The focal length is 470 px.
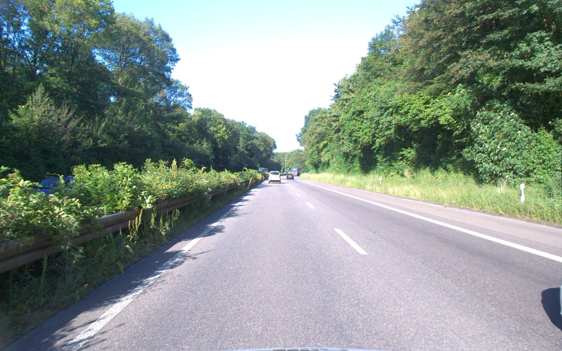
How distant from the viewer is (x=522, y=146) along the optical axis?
888 inches

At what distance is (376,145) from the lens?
50.3m

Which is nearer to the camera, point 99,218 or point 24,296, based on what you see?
point 24,296

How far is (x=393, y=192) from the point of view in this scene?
33.8m

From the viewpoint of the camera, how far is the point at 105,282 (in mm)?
6529

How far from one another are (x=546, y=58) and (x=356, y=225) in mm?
12009

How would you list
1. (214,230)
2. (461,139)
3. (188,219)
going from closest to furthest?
(214,230) → (188,219) → (461,139)

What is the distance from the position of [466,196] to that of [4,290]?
19.5 meters

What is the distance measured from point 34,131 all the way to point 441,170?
3186cm

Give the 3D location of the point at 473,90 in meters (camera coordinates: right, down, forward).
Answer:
(9.65, -4.01, 24.28)

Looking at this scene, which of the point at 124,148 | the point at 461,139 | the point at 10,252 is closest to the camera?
the point at 10,252

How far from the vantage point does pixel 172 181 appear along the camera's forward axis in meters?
12.9

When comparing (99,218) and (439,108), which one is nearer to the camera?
(99,218)

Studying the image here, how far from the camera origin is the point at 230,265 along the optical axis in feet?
25.3

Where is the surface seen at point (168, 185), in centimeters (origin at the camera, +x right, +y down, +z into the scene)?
(-309, 31, 1248)

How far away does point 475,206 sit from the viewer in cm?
2015

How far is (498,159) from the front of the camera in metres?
24.1

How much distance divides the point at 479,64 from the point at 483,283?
58.0 feet

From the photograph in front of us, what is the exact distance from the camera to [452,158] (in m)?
33.2

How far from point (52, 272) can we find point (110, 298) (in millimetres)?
998

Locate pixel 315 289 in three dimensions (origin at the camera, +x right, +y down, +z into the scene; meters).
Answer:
(0.40, 1.46, 6.18)

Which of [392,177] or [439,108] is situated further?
[392,177]

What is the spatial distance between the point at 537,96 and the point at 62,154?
38578 millimetres
